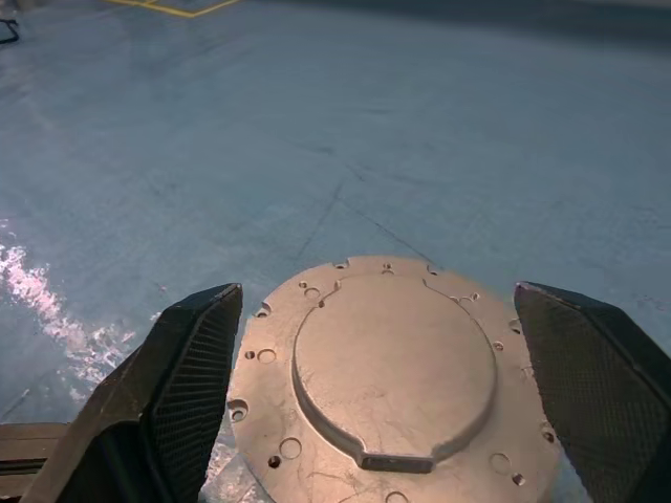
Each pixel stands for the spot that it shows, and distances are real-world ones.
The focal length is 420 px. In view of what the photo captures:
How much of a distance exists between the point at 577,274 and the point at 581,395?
136 mm

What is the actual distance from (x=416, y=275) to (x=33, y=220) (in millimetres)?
259

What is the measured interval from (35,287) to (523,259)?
255 mm

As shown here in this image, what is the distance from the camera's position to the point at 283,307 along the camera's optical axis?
0.437 ft

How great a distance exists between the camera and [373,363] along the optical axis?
0.352ft

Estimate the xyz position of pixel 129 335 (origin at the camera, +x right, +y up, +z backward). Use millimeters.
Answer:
(-94, -39, -193)

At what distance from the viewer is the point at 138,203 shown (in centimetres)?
27.1

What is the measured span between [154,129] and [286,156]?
0.13 meters

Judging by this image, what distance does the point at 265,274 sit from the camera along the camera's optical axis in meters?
0.21

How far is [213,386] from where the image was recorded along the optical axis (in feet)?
0.26

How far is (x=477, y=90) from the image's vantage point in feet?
1.08

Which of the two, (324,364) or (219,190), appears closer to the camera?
(324,364)

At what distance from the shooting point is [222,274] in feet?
0.71

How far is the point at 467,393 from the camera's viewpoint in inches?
3.93

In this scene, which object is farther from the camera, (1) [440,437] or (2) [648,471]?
(1) [440,437]

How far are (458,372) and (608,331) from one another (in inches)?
1.58

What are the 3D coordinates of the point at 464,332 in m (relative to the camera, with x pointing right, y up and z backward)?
(0.037, -0.022, -0.113)

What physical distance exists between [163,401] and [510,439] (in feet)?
0.26

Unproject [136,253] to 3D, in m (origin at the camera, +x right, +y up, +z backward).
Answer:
(-0.110, -0.001, -0.236)

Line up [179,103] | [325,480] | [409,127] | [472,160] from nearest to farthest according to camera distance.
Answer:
[325,480]
[472,160]
[409,127]
[179,103]

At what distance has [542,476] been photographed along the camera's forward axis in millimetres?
92

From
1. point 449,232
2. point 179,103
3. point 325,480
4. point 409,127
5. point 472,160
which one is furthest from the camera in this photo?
point 179,103
